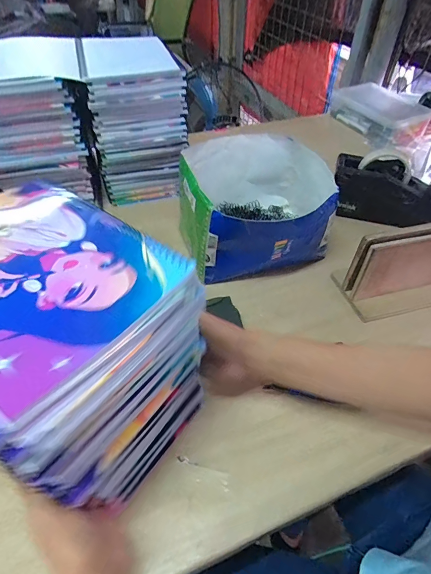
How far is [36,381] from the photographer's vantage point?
187 mm

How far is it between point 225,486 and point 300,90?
1.599 m

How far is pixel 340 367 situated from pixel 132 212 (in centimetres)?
49.6

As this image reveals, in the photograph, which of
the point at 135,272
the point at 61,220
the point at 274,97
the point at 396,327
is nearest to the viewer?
the point at 135,272

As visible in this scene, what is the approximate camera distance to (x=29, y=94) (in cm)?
51.8

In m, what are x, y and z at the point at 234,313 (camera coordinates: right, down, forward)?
(0.027, 0.037, 0.492)

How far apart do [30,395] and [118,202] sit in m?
0.570

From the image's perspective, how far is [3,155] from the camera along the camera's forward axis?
561 millimetres

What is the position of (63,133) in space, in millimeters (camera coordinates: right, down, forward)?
(-247, -249, 570)

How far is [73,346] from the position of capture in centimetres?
20.2

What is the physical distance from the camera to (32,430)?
178mm

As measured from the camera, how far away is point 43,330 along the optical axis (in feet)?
0.686

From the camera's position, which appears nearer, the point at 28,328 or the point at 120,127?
the point at 28,328

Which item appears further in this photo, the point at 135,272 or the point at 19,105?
the point at 19,105

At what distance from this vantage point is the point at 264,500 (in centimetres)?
35.4

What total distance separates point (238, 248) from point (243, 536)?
13.24 inches

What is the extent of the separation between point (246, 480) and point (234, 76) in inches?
85.58

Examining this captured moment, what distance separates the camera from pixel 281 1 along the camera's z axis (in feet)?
4.671

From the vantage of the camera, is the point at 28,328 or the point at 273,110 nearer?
the point at 28,328

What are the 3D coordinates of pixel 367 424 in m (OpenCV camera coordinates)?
(0.175, 0.158, 0.405)

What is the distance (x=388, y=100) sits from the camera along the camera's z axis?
1023mm

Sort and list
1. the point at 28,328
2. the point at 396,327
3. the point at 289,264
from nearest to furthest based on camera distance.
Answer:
the point at 28,328 → the point at 396,327 → the point at 289,264

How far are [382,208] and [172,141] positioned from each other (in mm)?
419
